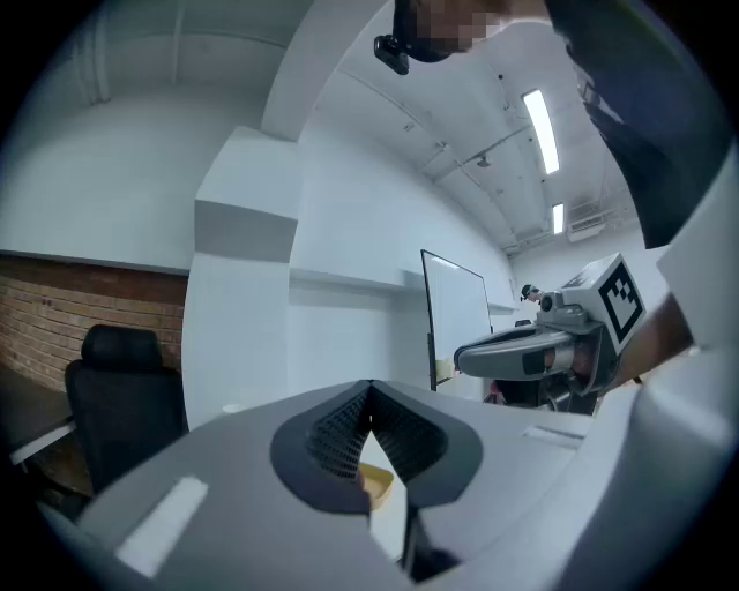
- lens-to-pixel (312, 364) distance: 87.5cm
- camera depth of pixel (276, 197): 60.8cm
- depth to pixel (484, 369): 13.5cm
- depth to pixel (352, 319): 105.9cm
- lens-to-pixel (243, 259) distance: 63.6cm
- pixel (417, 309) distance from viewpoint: 139.2cm
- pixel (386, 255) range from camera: 114.6cm
